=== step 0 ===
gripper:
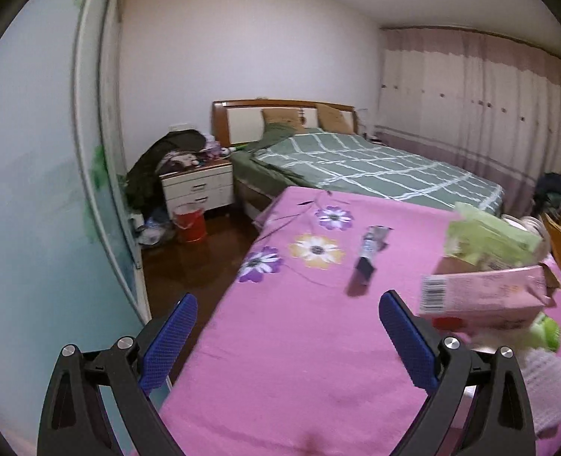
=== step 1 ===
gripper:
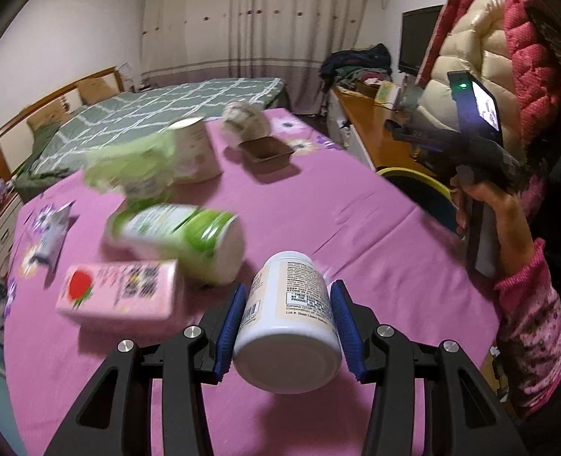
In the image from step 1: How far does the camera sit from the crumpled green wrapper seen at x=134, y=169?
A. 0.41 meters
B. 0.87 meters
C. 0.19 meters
C. 0.19 meters

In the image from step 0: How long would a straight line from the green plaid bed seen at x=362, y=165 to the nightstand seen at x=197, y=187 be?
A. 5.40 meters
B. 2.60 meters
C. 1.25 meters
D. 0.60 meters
C. 1.25 meters

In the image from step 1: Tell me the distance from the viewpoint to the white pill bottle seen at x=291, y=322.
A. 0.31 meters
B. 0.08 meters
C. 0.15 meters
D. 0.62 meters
B. 0.08 meters

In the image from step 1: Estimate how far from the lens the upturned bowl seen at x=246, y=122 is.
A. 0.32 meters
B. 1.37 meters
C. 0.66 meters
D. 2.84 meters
A. 0.32 meters

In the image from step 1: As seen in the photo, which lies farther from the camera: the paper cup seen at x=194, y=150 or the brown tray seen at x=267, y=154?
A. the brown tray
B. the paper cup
A. the brown tray

